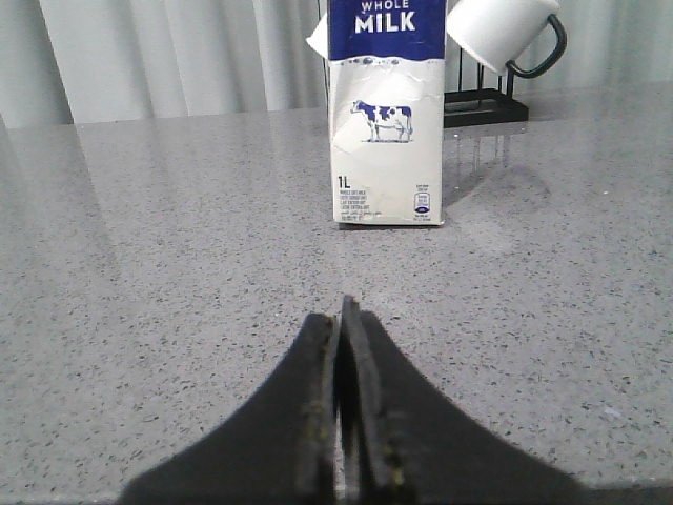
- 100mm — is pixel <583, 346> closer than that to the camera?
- Nope
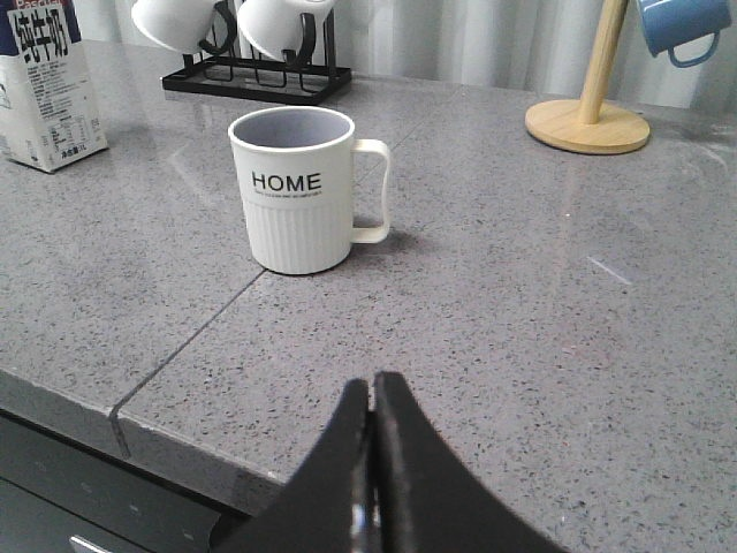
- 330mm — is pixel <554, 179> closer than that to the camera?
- Nope
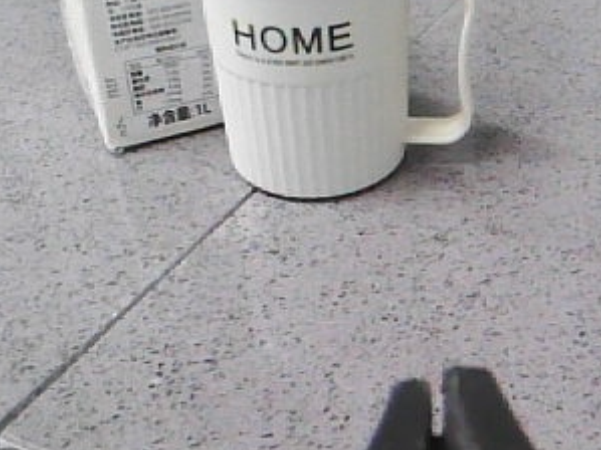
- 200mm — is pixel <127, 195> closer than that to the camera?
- Nope
